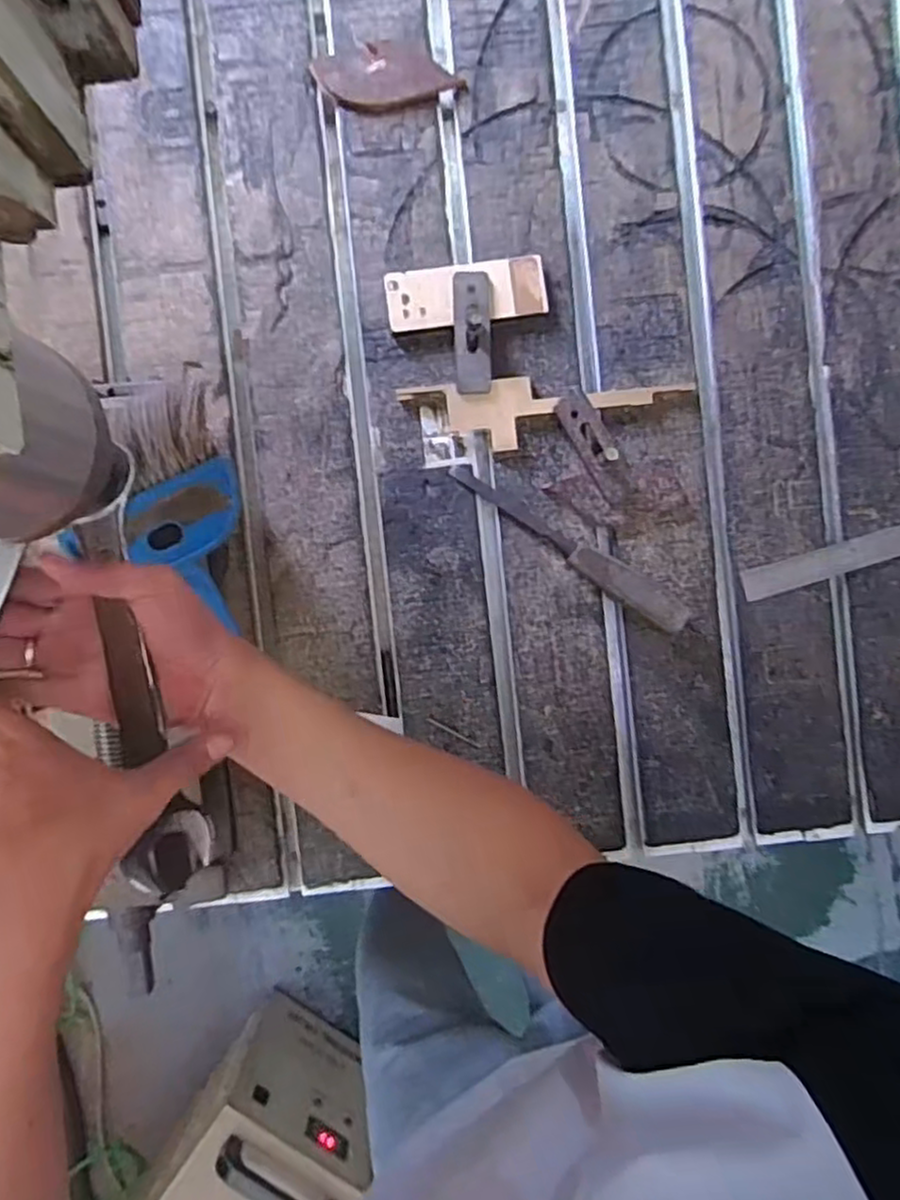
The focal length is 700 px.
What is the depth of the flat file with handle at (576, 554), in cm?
58.7
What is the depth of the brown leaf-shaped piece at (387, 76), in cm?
57.7
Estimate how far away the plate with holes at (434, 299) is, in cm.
58.7
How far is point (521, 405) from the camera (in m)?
0.58
